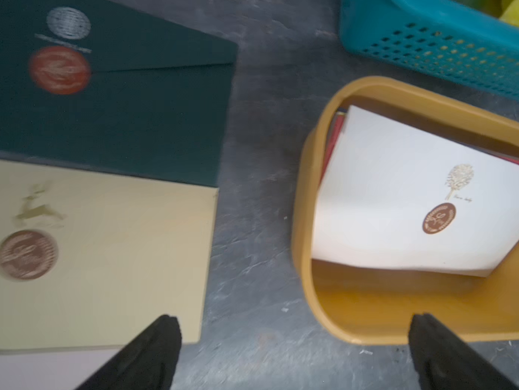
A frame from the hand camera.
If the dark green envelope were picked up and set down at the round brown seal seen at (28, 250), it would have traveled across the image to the left.
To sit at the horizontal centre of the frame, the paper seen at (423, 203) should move left.
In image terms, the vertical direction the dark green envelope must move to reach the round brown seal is down.
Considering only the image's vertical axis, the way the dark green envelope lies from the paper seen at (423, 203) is up.
